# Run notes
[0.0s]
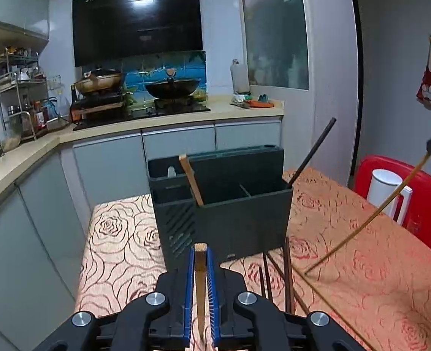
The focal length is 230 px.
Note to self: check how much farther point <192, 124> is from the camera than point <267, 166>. 78.5 centimetres.
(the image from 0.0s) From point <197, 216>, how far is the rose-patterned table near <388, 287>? 33.5 centimetres.
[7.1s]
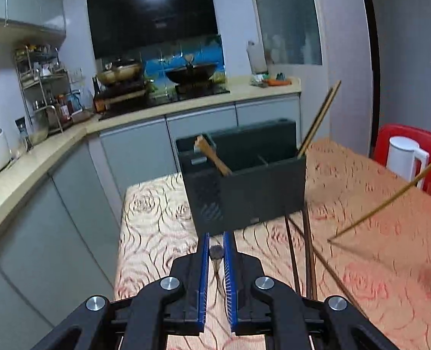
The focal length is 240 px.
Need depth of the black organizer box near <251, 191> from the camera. 38.3 centimetres.
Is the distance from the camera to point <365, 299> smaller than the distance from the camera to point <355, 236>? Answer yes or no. Yes.
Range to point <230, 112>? 120.8 centimetres.
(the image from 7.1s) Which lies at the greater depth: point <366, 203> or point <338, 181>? Point <338, 181>.
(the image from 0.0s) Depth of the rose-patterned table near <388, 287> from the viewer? 27.2 centimetres.
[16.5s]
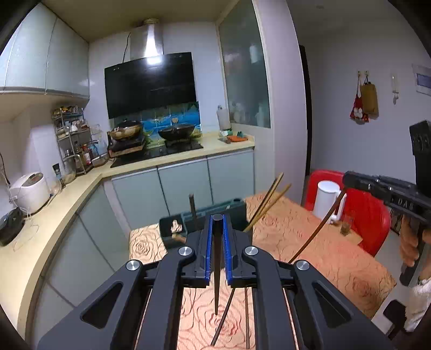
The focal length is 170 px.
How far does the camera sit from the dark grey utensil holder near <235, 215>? 40.1 centimetres.
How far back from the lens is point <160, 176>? 115.3 centimetres.
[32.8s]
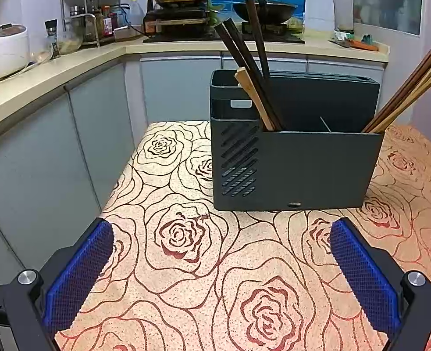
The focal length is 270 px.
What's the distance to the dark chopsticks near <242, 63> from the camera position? 22.4 centimetres.
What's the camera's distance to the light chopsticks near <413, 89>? 24.2 centimetres.
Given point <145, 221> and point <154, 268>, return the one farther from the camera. Point <145, 221>.
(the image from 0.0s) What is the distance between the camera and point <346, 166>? 114.5 centimetres.
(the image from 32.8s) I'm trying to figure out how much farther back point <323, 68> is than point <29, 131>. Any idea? 45.4 centimetres.
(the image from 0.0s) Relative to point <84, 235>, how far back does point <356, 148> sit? 102.0 centimetres.
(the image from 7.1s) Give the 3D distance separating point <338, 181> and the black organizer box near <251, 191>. 25.8 centimetres.
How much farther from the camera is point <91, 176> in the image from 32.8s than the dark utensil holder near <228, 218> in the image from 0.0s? 59.7 centimetres.
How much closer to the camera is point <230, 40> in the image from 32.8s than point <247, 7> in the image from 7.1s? 123.1 centimetres.
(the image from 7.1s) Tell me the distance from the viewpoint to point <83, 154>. 105.1 centimetres.
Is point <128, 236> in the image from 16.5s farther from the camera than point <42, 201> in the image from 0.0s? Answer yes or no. Yes.
